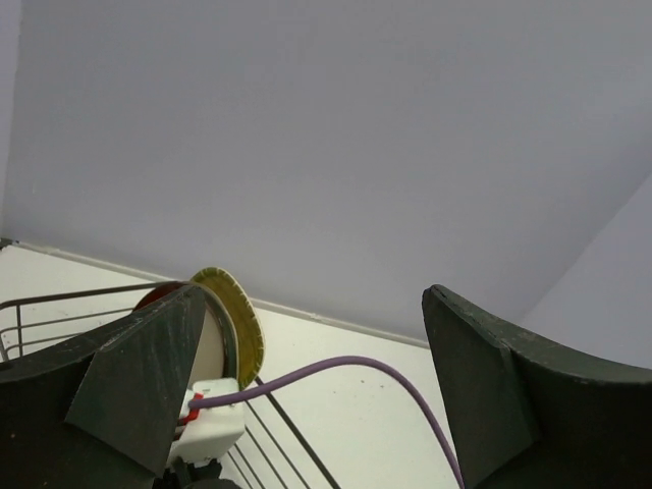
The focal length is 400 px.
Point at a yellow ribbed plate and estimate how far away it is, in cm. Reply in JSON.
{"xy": [216, 279], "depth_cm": 51.7}
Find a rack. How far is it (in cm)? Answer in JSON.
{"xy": [263, 460], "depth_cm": 55.4}
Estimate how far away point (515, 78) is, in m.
0.705
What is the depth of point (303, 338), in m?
0.826
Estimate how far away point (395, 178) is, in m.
0.774
